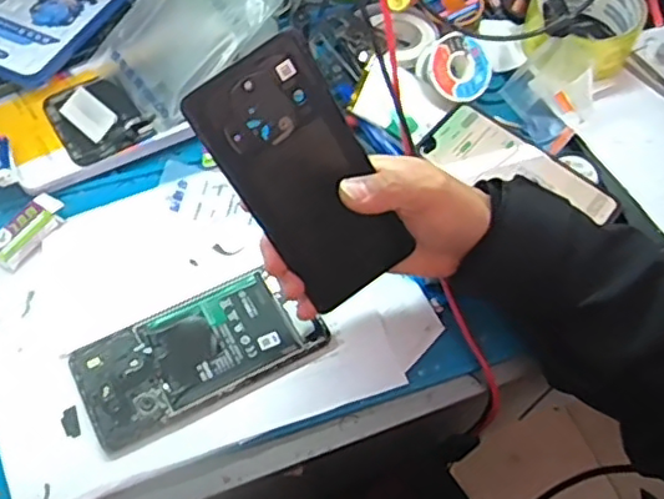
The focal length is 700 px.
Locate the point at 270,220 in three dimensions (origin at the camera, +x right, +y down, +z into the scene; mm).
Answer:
(-35, -17, 402)

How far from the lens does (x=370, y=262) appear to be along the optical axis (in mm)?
428

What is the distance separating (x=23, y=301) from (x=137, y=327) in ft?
0.272

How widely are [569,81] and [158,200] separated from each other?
342 mm

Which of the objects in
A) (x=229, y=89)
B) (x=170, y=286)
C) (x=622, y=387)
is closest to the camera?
(x=229, y=89)

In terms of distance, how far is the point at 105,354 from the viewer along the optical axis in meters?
0.465

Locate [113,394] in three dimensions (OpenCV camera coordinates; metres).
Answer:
(-0.141, 0.094, 0.452)

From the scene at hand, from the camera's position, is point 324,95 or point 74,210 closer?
point 324,95

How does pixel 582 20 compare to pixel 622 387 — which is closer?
pixel 622 387

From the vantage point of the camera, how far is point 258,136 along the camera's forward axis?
15.10 inches

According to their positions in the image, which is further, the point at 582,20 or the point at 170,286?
the point at 582,20

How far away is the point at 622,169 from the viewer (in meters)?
0.557

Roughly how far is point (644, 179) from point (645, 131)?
2.02 inches

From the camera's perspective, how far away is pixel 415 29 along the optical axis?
623 mm

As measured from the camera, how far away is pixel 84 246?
509 millimetres

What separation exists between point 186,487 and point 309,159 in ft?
0.717

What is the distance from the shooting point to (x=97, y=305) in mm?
489

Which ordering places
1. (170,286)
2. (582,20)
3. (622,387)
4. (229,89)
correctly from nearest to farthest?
(229,89) → (622,387) → (170,286) → (582,20)

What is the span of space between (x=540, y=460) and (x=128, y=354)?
0.866 meters

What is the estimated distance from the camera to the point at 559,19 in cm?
53.0

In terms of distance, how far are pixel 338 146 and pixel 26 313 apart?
25.0 cm

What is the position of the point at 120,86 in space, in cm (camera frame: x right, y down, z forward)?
(-16.5, -12.6, 54.3)

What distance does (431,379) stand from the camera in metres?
0.482
